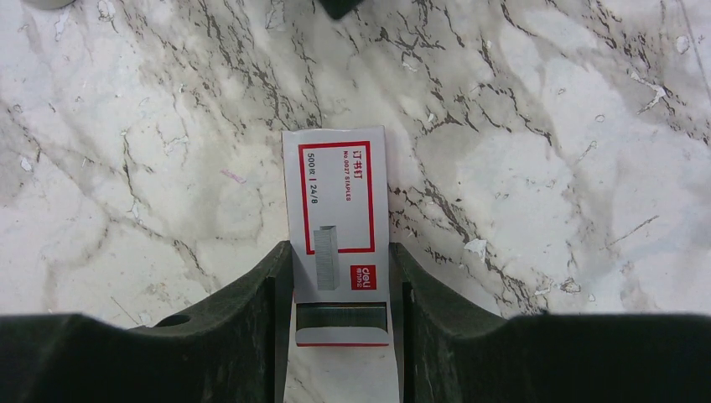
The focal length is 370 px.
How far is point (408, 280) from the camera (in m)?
0.099
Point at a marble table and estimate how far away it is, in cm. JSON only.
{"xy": [544, 168], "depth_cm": 14.6}
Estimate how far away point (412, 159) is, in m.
0.147
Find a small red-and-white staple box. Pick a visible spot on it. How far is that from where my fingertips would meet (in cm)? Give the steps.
Where the fingertips would meet: at (344, 249), depth ~ 14.9 cm
Small red-and-white staple box: at (335, 193), depth ~ 14.0 cm
Forward = object depth - fingertip depth = 14.0 - 14.9 = -0.9 cm
Right of the fingertips ~ -0.3 cm
Down from the fingertips ~ -2.3 cm
Straight-line distance = sqrt(forward**2 + right**2 + down**2) = sqrt((-0.9)**2 + (-0.3)**2 + (-2.3)**2) = 2.5 cm
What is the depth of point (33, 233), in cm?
15.8
